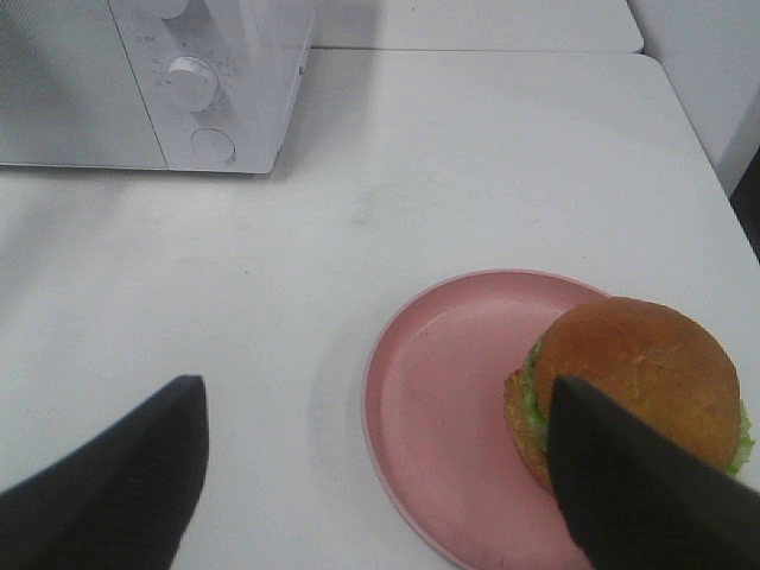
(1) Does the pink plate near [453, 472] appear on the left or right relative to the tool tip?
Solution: right
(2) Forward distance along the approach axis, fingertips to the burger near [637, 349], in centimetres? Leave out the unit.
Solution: 14.5
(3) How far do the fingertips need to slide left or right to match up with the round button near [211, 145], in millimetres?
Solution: left by 134
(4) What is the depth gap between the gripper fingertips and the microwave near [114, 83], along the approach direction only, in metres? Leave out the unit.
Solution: 0.388
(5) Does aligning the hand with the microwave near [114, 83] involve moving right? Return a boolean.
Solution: false
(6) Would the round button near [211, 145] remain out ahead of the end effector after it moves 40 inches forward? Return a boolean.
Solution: false
